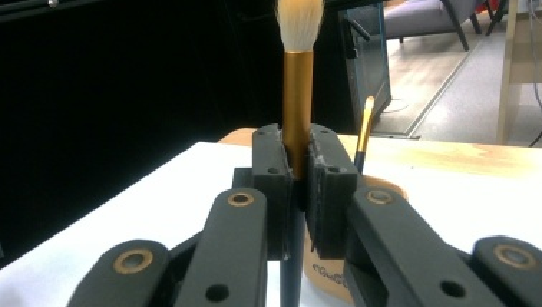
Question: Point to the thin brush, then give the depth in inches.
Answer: (363, 132), 9 inches

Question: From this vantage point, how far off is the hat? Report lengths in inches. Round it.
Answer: Not found.

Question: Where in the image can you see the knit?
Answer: No knit visible.

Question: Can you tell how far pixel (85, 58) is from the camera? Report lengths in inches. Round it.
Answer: Approximately 41 inches.

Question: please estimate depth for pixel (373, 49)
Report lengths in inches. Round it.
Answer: Approximately 72 inches.

